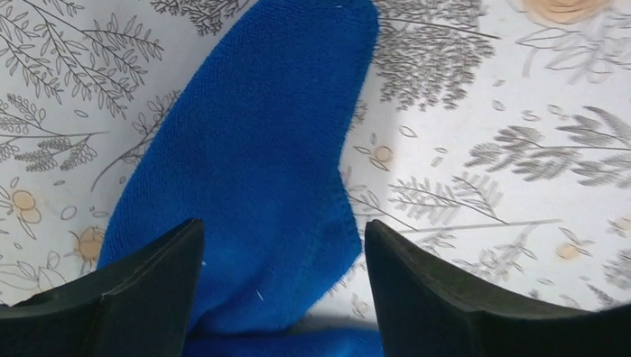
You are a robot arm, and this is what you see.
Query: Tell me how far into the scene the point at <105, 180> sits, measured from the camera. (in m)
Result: Roughly 0.174 meters
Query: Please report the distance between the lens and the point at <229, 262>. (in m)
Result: Roughly 0.174 meters
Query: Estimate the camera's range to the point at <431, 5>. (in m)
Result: Roughly 0.159 meters
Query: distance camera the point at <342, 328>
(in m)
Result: Roughly 0.209 meters
